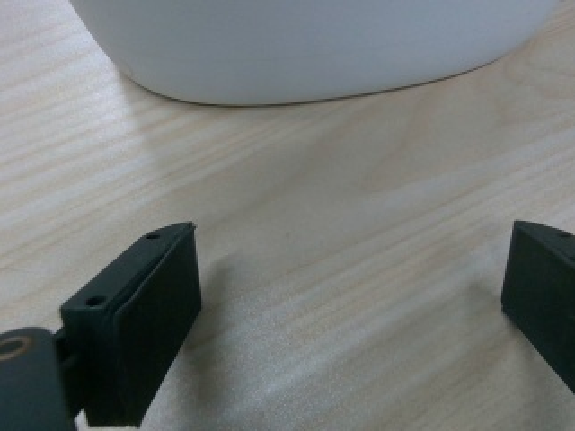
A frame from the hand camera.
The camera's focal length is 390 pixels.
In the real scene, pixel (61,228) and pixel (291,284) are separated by 7.1cm, point to point.
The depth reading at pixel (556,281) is 7.0cm.
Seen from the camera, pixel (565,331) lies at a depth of 6.8cm.
